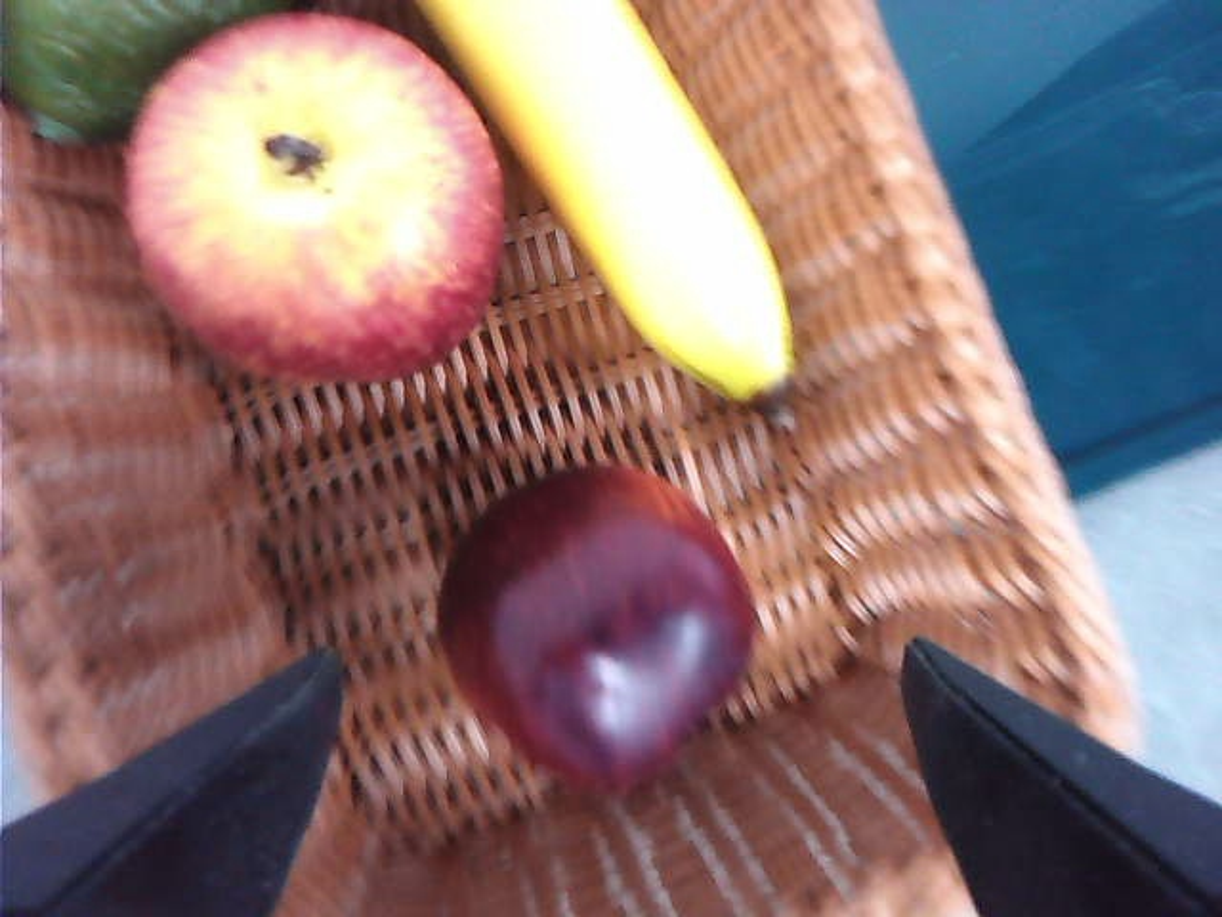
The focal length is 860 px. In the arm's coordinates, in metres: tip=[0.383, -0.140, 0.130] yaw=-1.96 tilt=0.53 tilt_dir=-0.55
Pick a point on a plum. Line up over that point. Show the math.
Plum: at (598, 621)
Spot straight below the gripper: (615, 654)
Error right in the image ≈ -0.003 m
Error up in the image ≈ 0.005 m
Image right, in the arm's axes = (cos(yaw), sin(yaw)) = (cos(-1.96), sin(-1.96)) = (-0.379, -0.925)
Image up, in the arm's axes = (-sin(yaw), cos(yaw)) = (0.925, -0.379)
Move = error right × image right + error up × image up = -0.003 × (-0.379, -0.925) + 0.005 × (0.925, -0.379) = (0.006, 0.001) m
New position = tip + move = (0.383, -0.140) + (0.006, 0.001) = (0.389, -0.139) m
Distance to move = √(0.006² + 0.001²) = 0.006 m
Lined up before moving (within 0.02 m)? 0.006 < 0.02, so yes
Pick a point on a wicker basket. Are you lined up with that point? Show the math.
Wicker basket: at (915, 478)
Spot straight below the gripper: (615, 654)
Error right in the image ≈ 0.070 m
Error up in the image ≈ 0.036 m
Image right, in the arm's axes = (cos(yaw), sin(yaw)) = (cos(-1.96), sin(-1.96)) = (-0.379, -0.925)
Image up, in the arm's axes = (-sin(yaw), cos(yaw)) = (0.925, -0.379)
Move = error right × image right + error up × image up = 0.070 × (-0.379, -0.925) + 0.036 × (0.925, -0.379) = (0.007, -0.078) m
New position = tip + move = (0.383, -0.140) + (0.007, -0.078) = (0.390, -0.218) m
Distance to move = √(0.007² + (-0.078)²) = 0.078 m
Lined up (within 0.02 m)? 0.078 ≥ 0.02, so no
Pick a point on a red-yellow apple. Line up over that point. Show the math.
Red-yellow apple: at (314, 190)
Spot straight below the gripper: (615, 654)
Error right in the image ≈ -0.052 m
Error up in the image ≈ 0.079 m
Image right, in the arm's axes = (cos(yaw), sin(yaw)) = (cos(-1.96), sin(-1.96)) = (-0.379, -0.925)
Image up, in the arm's axes = (-sin(yaw), cos(yaw)) = (0.925, -0.379)
Move = error right × image right + error up × image up = -0.052 × (-0.379, -0.925) + 0.079 × (0.925, -0.379) = (0.093, 0.018) m
New position = tip + move = (0.383, -0.140) + (0.093, 0.018) = (0.476, -0.122) m
Distance to move = √(0.093² + 0.018²) = 0.095 m
Lined up before moving (within 0.02 m)? 0.095 ≥ 0.02, so no
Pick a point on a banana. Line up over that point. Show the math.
Banana: at (631, 190)
Spot straight below the gripper: (615, 654)
Error right in the image ≈ 0.005 m
Error up in the image ≈ 0.095 m
Image right, in the arm's axes = (cos(yaw), sin(yaw)) = (cos(-1.96), sin(-1.96)) = (-0.379, -0.925)
Image up, in the arm's axes = (-sin(yaw), cos(yaw)) = (0.925, -0.379)
Move = error right × image right + error up × image up = 0.005 × (-0.379, -0.925) + 0.095 × (0.925, -0.379) = (0.086, -0.041) m
New position = tip + move = (0.383, -0.140) + (0.086, -0.041) = (0.469, -0.181) m
Distance to move = √(0.086² + (-0.041)²) = 0.095 m
Lined up before moving (within 0.02 m)? 0.095 ≥ 0.02, so no
